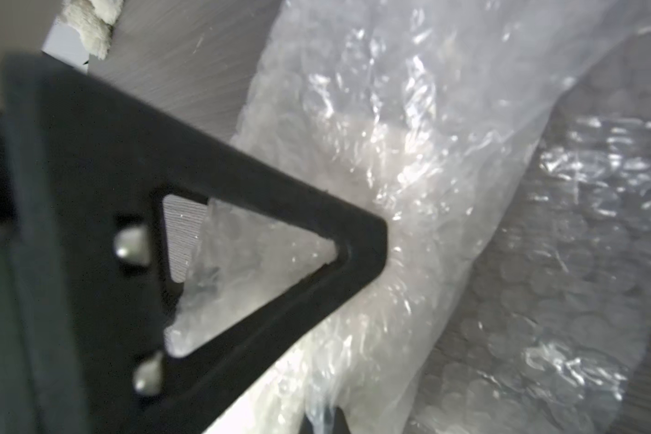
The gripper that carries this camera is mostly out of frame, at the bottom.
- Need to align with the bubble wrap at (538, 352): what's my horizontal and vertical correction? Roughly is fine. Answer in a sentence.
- Getting the TCP in line with the bubble wrap at (538, 352) takes 71 mm right and 10 mm up.
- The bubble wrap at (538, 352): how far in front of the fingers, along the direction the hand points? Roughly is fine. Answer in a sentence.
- To be level with the bubble wrap at (538, 352), the gripper must still advance 17 mm.
